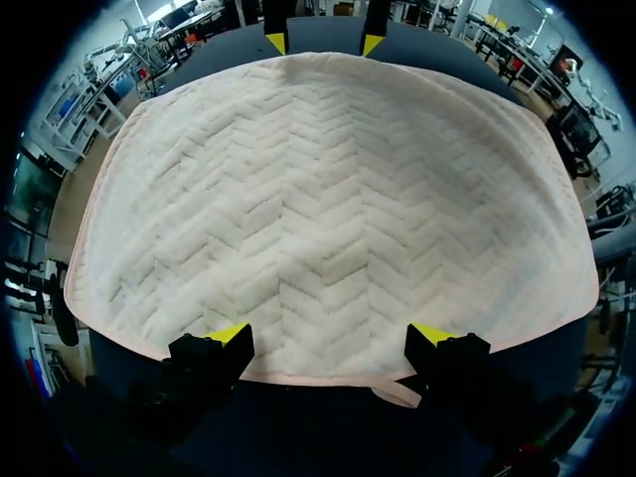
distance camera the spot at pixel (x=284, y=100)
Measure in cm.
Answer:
15.3
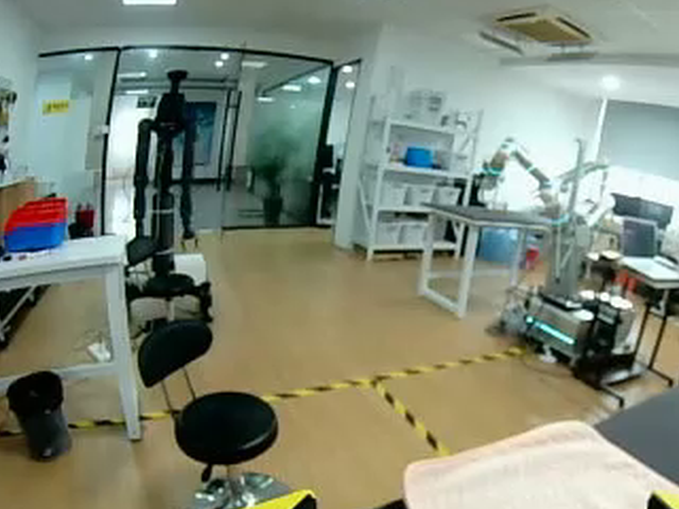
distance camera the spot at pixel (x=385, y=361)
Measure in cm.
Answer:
218.6
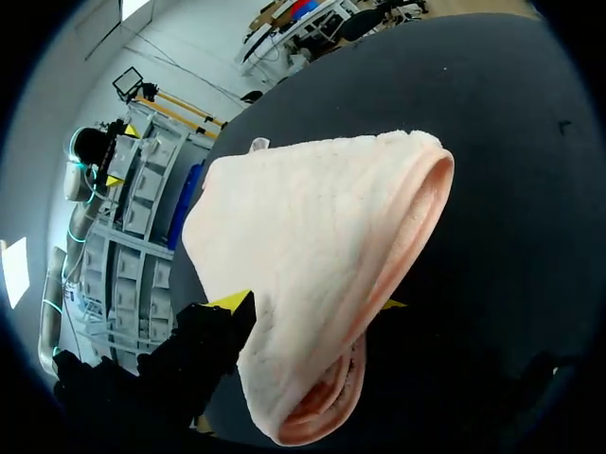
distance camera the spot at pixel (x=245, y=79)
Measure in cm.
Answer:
193.0
